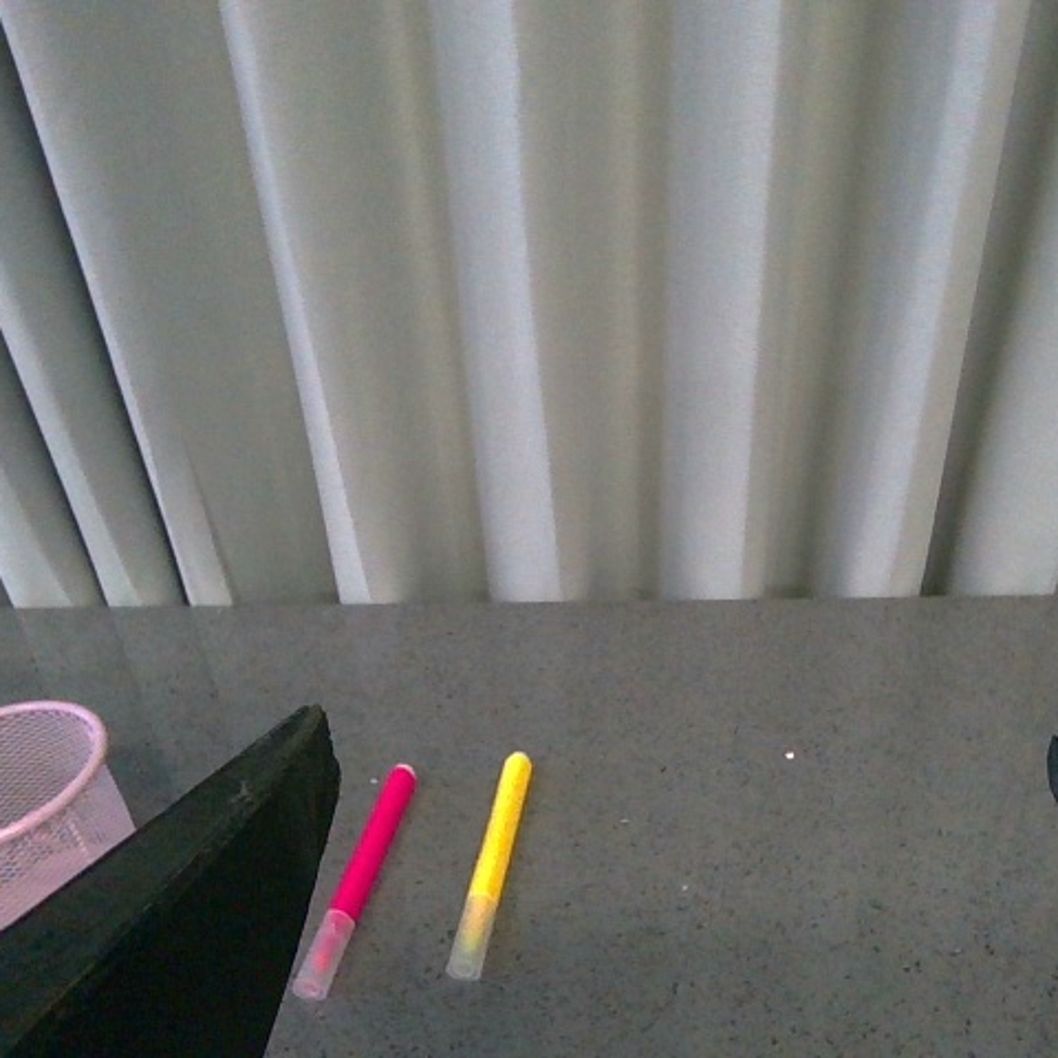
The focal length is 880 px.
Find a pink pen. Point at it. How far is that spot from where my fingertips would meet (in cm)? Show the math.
Where the fingertips would meet: at (678, 737), depth ≈ 10.0 cm
Pink pen: at (322, 959), depth ≈ 38.9 cm
Forward = object depth − fingertip depth = 38.9 − 10.0 = 28.9 cm
Right of the fingertips ≈ -13.6 cm
Down from the fingertips ≈ 16.5 cm
Distance = √(forward² + right² + down²) = √(28.9² + (-13.6)² + 16.5²) = 36.0 cm
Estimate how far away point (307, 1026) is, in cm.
36.8
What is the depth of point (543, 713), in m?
0.55
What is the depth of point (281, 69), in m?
0.48
